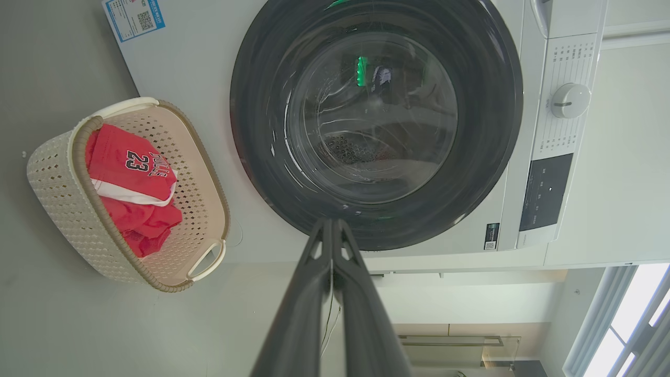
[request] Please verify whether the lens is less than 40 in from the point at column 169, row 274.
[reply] yep
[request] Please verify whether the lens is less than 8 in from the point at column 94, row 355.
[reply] nope
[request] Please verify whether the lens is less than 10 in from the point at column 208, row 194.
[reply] nope
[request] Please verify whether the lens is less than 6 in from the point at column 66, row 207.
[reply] nope
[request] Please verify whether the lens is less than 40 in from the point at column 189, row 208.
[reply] yep
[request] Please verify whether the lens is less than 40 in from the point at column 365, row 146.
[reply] yep
